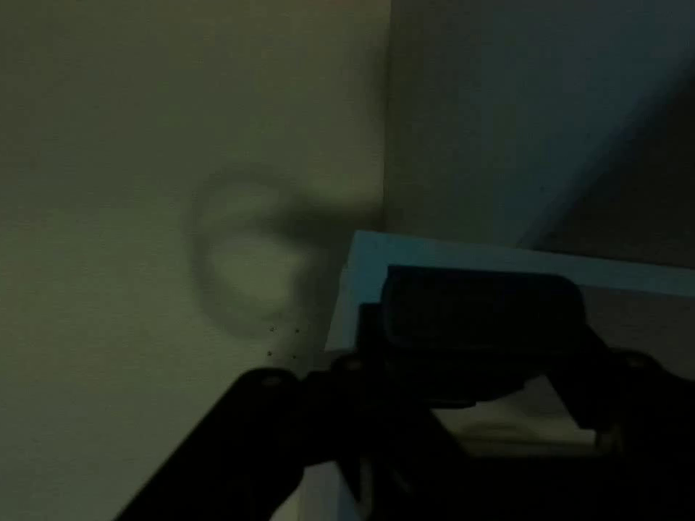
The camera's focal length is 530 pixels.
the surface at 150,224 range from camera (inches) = 22.5
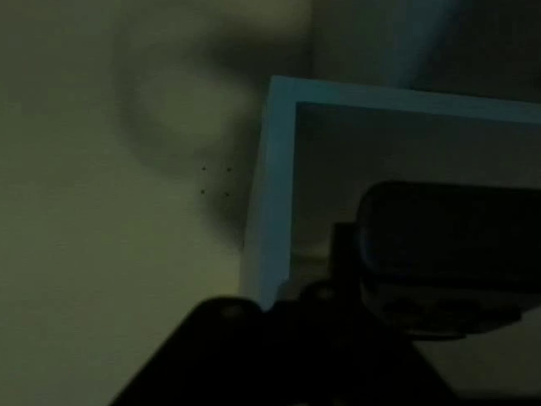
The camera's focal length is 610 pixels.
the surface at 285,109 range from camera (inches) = 12.0
